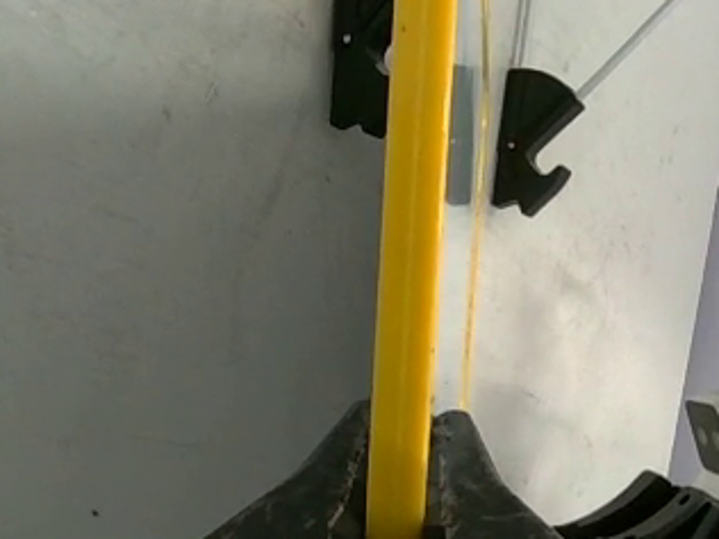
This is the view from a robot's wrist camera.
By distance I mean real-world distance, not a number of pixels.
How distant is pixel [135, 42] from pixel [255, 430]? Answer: The distance is about 13.8 centimetres.
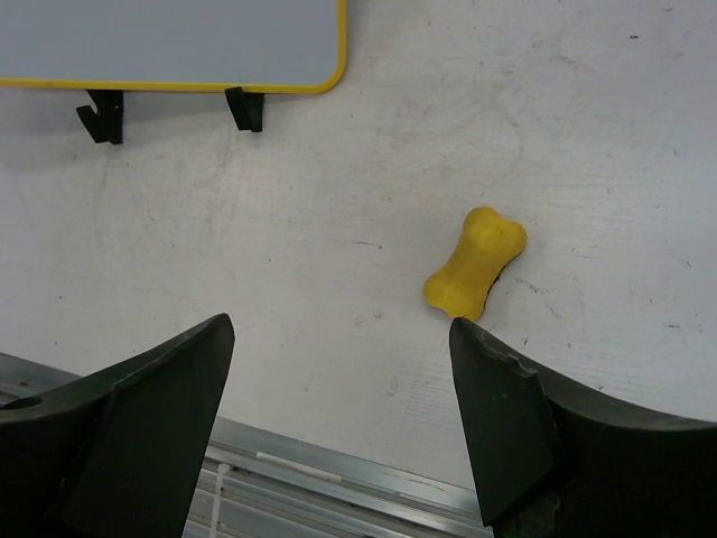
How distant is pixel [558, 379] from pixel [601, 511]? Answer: The distance is about 3.4 centimetres.
